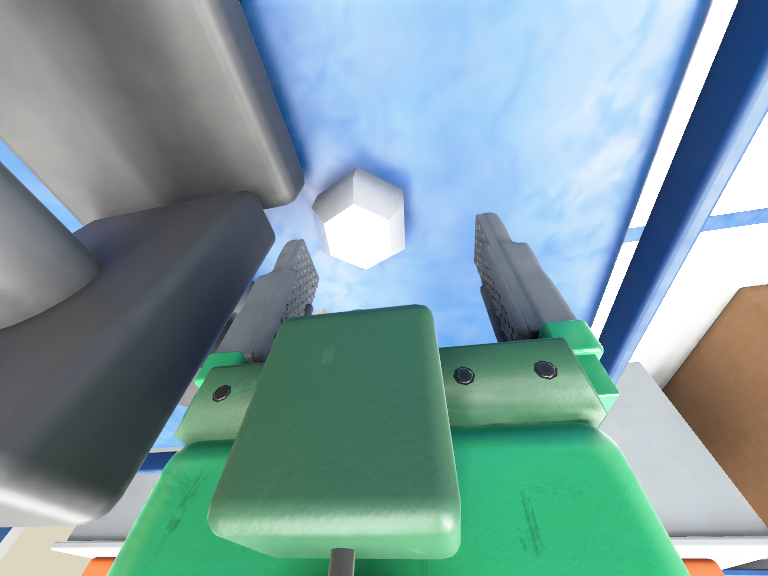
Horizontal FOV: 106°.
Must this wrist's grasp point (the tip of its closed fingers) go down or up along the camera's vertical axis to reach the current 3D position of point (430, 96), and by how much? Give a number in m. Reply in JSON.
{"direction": "up", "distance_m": 0.098}

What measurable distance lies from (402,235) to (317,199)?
68 mm

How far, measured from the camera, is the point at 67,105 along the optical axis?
155 mm

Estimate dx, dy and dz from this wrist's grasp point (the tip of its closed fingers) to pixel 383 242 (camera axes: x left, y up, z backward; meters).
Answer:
(0.004, 0.012, -0.052)

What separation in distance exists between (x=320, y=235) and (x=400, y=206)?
63mm

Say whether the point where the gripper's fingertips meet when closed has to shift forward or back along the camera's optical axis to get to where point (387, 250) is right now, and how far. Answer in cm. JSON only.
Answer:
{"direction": "forward", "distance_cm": 5.6}

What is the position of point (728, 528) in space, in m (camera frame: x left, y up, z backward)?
(-1.291, -0.901, -1.090)

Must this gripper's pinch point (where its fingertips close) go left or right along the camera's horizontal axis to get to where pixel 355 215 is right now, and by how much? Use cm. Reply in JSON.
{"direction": "left", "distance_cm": 2.3}

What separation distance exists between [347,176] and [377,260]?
0.063 m

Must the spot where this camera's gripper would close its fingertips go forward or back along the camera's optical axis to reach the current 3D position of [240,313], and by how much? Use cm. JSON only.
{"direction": "back", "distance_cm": 4.3}

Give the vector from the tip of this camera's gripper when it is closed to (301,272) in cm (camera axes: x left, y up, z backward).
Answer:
(4.5, -1.3, 1.2)

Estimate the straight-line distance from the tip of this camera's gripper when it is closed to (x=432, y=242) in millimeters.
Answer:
101

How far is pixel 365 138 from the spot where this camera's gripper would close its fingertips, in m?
0.092

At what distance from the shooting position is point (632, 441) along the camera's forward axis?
1356 millimetres

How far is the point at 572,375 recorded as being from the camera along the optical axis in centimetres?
6.3

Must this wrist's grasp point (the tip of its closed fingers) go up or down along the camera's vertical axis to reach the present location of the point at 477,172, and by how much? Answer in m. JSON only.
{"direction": "up", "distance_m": 0.063}

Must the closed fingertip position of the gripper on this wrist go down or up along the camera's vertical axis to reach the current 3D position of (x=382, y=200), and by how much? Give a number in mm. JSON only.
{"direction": "up", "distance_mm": 39}

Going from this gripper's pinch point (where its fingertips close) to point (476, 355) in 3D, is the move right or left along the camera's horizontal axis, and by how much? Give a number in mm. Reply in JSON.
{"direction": "right", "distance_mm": 19}

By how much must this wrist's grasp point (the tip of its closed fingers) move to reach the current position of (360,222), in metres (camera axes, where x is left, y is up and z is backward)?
(0.020, 0.024, -0.042)

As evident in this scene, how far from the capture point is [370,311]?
5.7 centimetres
